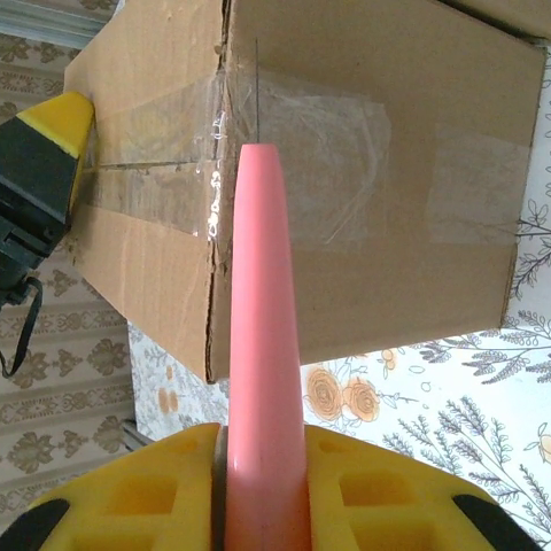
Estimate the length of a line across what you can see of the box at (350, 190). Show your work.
Actual span ≈ 23.2 cm
Opposite edges: (82, 190), (522, 190)
Span in the image = 522 - 82 = 440 px
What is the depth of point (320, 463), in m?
0.073
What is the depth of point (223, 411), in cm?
48.7
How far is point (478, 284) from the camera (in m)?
0.205
